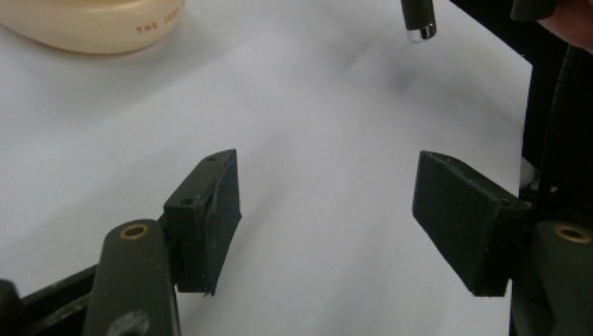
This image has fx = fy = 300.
Range to the spot at column 80, row 251? Reply in plain English. The camera sees the spot at column 80, row 251 at a depth of 12.1 centimetres.
Report the depth value at the spot at column 364, row 121. Reply in plain English. The camera is separated from the spot at column 364, row 121 by 22.3 centimetres.
distance from camera to the spot at column 195, row 158? Reply in plain English. From where the picture was taken, the spot at column 195, row 158 is about 15.8 centimetres away.
farther from camera: the spot at column 404, row 245 than the spot at column 374, row 101? Return a boolean. False
Estimate the camera's range to the spot at column 147, row 240. Reply in plain English. The estimated depth of the spot at column 147, row 240 from the camera is 6.6 centimetres.
Measure how far the spot at column 372, row 276 and the spot at column 404, row 245 are from each other. Reply in plain English. The distance from the spot at column 372, row 276 to the spot at column 404, row 245 is 3.2 centimetres.
Estimate how far the spot at column 80, row 251 lies from the spot at column 364, row 121 in the physical scene. Reply in plain English. Measured in 3D, the distance from the spot at column 364, row 121 to the spot at column 80, row 251 is 18.4 centimetres.
dist the spot at column 195, row 158 to the spot at column 374, row 101? Reply in plain English. Measured in 3D, the distance from the spot at column 195, row 158 to the spot at column 374, row 101 is 14.7 centimetres.
